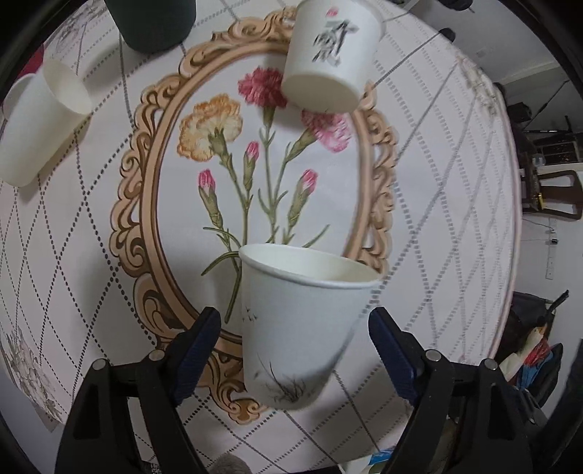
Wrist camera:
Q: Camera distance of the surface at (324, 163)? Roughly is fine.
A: The depth is 0.17 metres.
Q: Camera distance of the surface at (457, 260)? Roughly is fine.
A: The depth is 0.22 metres.
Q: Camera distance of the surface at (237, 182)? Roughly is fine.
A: The depth is 0.16 metres.
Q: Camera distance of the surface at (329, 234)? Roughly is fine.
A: The depth is 0.18 metres.
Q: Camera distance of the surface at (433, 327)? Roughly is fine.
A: The depth is 0.22 metres.
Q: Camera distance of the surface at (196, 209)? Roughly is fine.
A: The depth is 0.15 metres.
